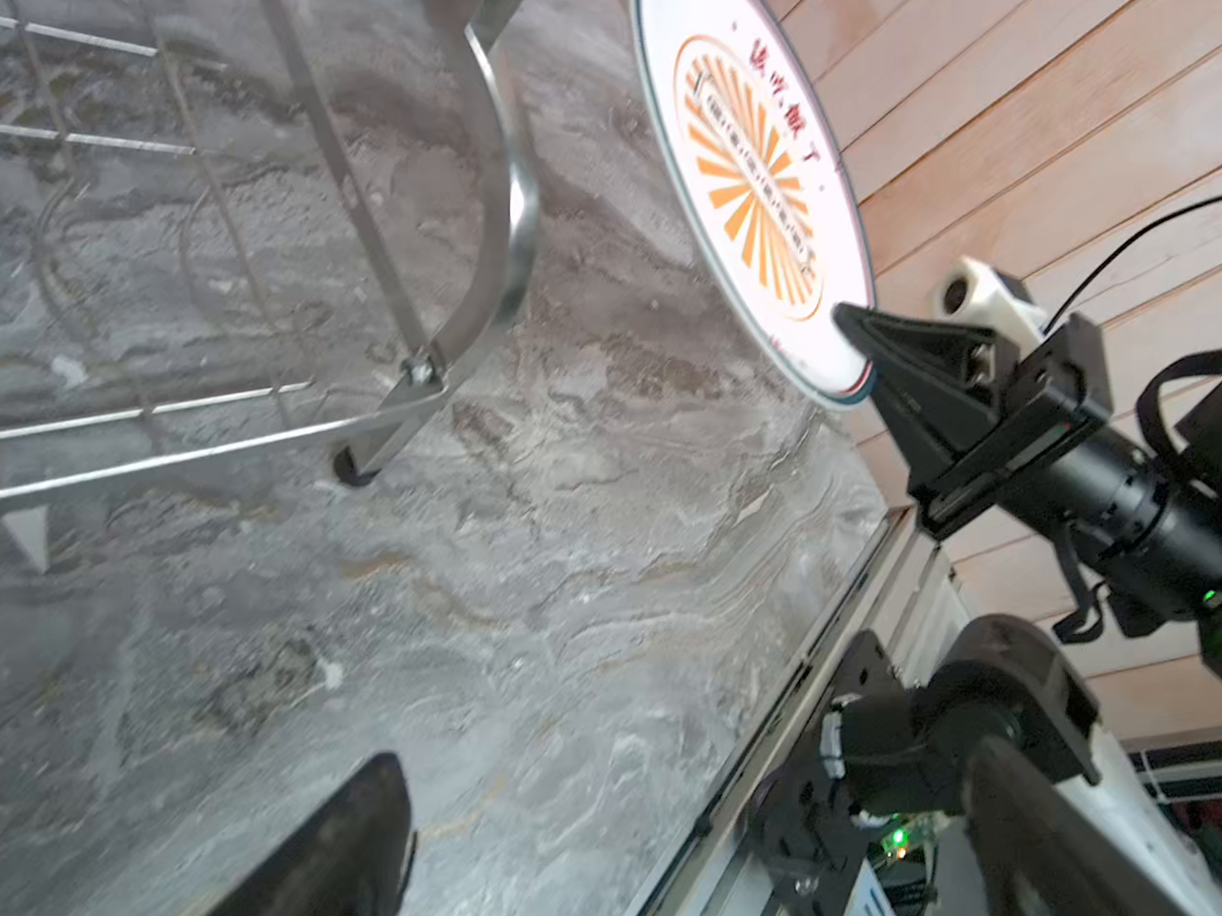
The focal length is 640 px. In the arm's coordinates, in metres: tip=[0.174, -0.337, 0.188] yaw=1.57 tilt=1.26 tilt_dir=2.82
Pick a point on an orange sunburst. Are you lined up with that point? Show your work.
Orange sunburst: pixel (747, 162)
Going straight down, the gripper lands at: (274, 879)
Offset right in the image ≈ 0.047 m
Offset up in the image ≈ 0.216 m
Image right, in the arm's axes = (cos(yaw), sin(yaw)) = (cos(1.57), sin(1.57)) = (0.001, 1.000)
Image up, in the arm's axes = (-sin(yaw), cos(yaw)) = (-1.000, 0.001)
Move = offset right * image right + offset up * image up = 0.047 * (0.001, 1.000) + 0.216 * (-1.000, 0.001) = (-0.216, 0.047) m
Goal = tip + move = (0.174, -0.337) + (-0.216, 0.047) = (-0.042, -0.290) m
Distance to move = sqrt((-0.216)^2 + 0.047^2) = 0.221 m
Lined up (within 0.02 m)? 0.221 >= 0.02, so no
